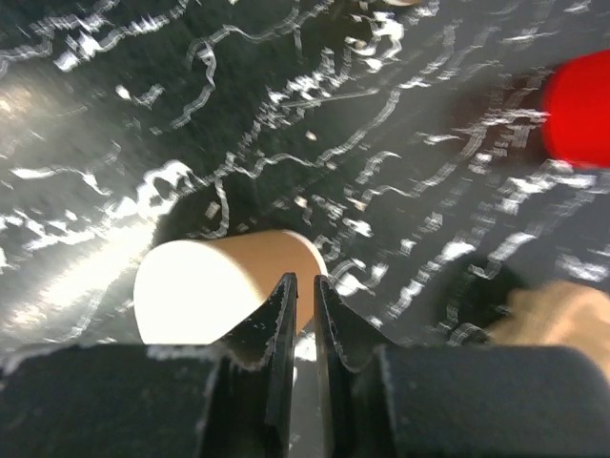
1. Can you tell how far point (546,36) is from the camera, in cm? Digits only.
32.8
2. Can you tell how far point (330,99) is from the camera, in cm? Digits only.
27.4
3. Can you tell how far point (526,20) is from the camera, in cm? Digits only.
31.8
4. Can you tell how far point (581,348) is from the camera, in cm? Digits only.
35.0
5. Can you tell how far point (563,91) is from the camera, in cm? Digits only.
33.0
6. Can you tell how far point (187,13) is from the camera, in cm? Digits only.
23.4
